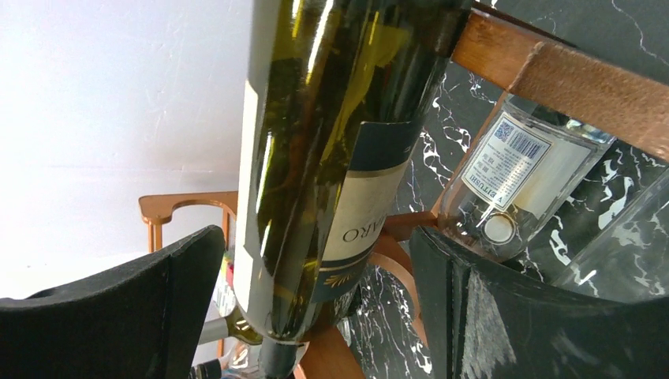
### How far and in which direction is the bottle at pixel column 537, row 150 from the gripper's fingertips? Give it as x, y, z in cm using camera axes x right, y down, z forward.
(16.1, -5.0, 10.7)

